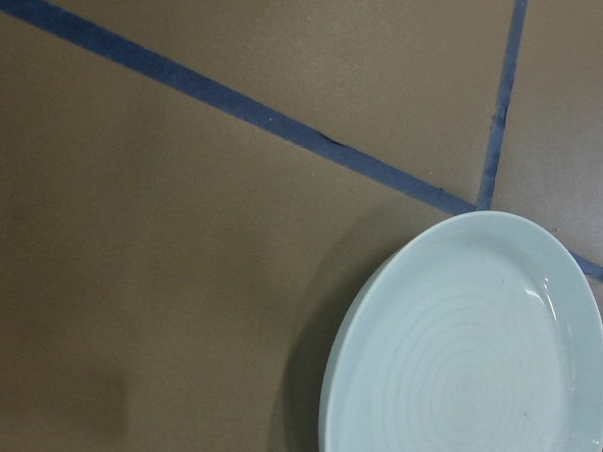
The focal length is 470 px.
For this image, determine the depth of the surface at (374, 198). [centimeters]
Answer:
21.8cm
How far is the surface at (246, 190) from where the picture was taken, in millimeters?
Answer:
189mm
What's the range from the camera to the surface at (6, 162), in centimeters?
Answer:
15.1cm
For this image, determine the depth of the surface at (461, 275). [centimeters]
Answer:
23.5cm
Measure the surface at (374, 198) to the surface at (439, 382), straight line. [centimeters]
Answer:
9.5cm
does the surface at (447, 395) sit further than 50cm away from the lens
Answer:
no
